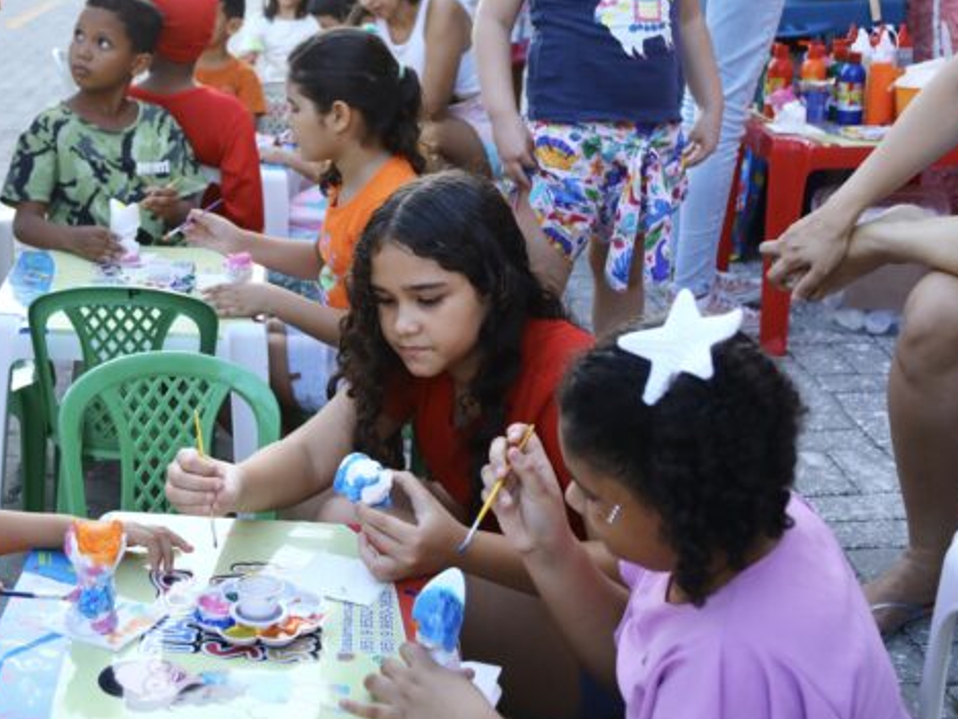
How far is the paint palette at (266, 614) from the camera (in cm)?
222.1
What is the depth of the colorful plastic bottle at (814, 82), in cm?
572.3
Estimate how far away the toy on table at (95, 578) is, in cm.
223.0
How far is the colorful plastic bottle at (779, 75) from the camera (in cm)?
590.6
